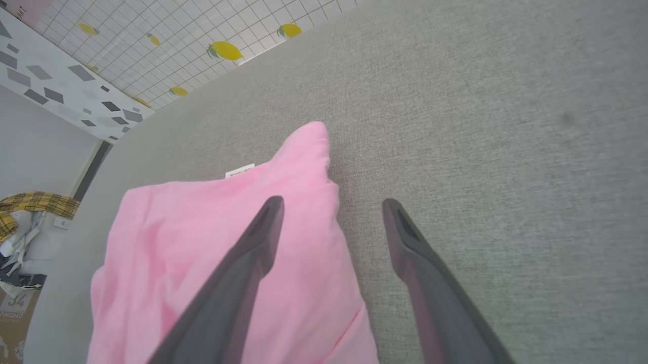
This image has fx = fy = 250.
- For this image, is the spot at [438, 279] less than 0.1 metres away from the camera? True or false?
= true
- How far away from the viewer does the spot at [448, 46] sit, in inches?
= 7.5
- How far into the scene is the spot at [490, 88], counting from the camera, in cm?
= 15.6
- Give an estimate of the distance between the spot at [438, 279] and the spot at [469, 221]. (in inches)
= 3.0
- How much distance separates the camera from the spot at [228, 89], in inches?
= 13.8
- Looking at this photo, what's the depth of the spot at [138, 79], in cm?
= 101.8
